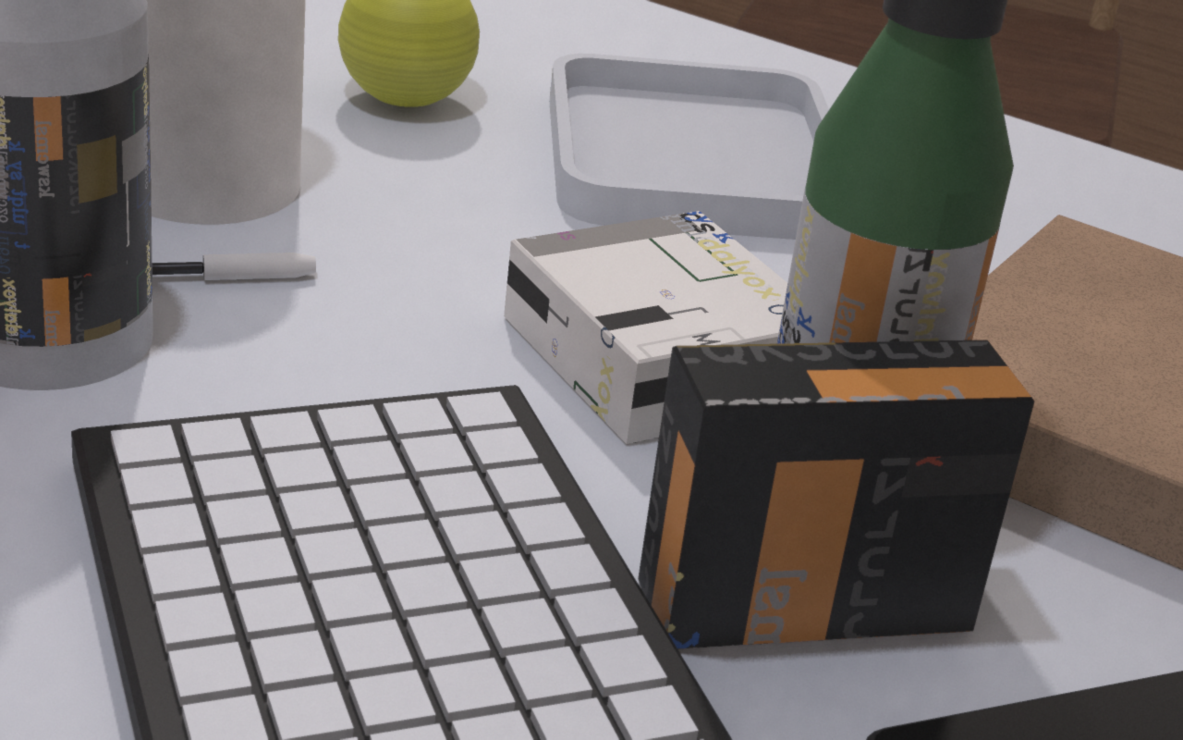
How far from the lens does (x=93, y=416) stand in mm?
540

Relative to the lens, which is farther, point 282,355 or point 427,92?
point 427,92

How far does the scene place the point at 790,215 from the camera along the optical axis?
685 millimetres

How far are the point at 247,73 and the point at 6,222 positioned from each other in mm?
131

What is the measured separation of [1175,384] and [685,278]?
15.4cm

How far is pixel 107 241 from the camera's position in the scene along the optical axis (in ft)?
1.759

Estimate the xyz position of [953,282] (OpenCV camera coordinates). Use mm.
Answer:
(93, -23, 480)

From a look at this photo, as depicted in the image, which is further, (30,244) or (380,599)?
(30,244)

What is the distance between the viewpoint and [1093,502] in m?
0.539

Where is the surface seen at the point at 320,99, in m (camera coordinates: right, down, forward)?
(-0.110, -0.110, 0.755)

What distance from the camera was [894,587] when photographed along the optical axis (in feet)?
1.579

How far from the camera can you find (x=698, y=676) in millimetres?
469

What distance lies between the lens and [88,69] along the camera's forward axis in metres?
0.506

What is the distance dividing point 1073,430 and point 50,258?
0.298 meters

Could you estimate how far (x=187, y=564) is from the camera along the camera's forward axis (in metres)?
0.458

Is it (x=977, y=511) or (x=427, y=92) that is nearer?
(x=977, y=511)

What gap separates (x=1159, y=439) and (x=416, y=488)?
0.709 ft
